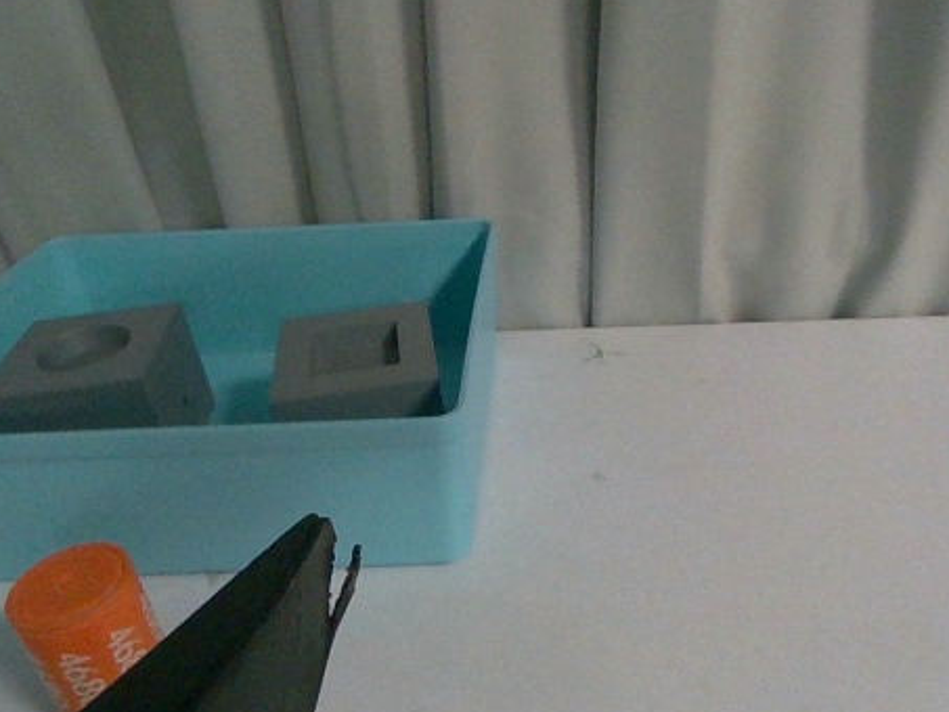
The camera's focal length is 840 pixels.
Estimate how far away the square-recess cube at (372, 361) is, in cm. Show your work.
Physical span ≈ 8.7 cm
Opposite edges: (276, 369), (435, 357)
Span in pixels = √((435 − 276)² + (369 − 357)²) = 159 px
Depth = focal length × physical span / span in pixels = 840 × 8.7 / 159 = 46.0 cm
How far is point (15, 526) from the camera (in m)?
0.420
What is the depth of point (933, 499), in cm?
48.7
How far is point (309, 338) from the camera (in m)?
0.489
